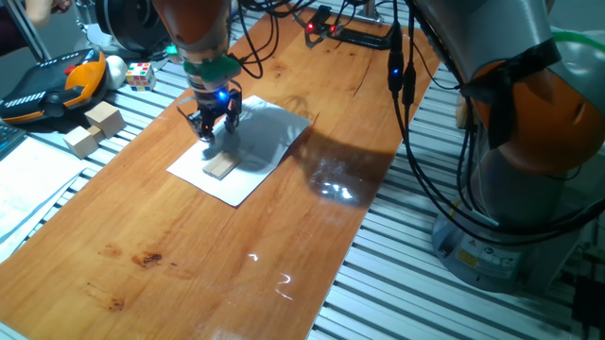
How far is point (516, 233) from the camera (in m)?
0.667
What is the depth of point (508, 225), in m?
0.663
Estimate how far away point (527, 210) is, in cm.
65.0
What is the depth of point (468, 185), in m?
0.708
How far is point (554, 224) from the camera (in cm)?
66.0
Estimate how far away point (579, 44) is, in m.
0.559
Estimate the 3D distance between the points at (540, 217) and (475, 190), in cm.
9.8
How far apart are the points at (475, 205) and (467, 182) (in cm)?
4.2
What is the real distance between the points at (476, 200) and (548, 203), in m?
0.099
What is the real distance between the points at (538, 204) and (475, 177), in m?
0.097
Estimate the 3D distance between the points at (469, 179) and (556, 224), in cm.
14.1
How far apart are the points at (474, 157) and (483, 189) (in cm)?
6.6
